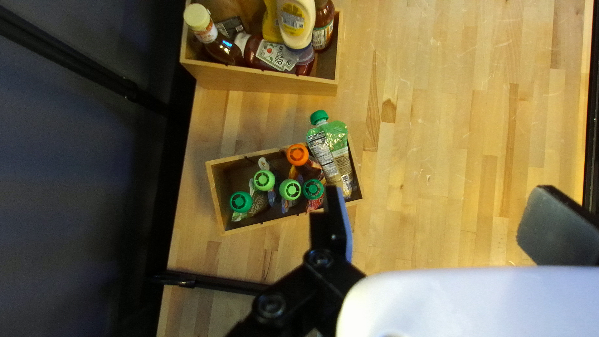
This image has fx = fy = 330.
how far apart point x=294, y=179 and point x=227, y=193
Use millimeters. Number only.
132
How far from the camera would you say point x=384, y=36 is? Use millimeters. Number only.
661
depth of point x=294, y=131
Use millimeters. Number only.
655
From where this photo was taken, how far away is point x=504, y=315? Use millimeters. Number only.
69
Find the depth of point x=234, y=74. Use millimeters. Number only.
585
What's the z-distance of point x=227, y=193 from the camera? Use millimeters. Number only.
635
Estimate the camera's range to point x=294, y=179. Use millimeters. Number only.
623
